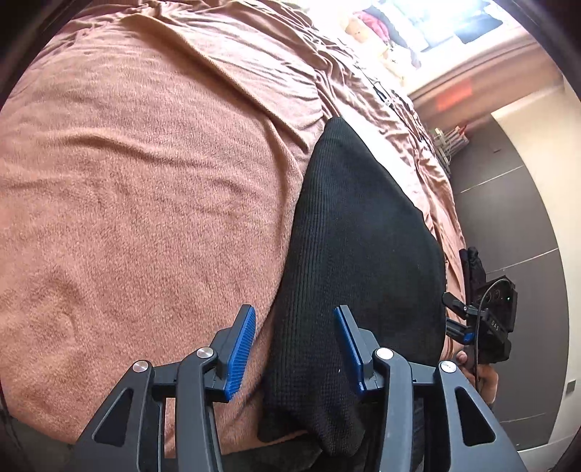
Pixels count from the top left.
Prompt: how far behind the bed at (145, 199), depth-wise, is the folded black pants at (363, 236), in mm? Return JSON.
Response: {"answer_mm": 95}

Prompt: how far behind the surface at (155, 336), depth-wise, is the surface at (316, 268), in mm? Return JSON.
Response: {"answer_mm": 59}

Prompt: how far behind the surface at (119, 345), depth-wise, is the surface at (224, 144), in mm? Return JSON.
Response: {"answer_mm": 76}

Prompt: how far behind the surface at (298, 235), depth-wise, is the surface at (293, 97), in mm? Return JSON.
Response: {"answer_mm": 91}

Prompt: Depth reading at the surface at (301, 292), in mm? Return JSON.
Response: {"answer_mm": 144}

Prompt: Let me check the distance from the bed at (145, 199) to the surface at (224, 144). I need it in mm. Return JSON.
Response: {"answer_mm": 81}

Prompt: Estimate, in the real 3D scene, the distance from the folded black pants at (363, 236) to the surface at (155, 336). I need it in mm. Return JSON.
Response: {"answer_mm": 189}

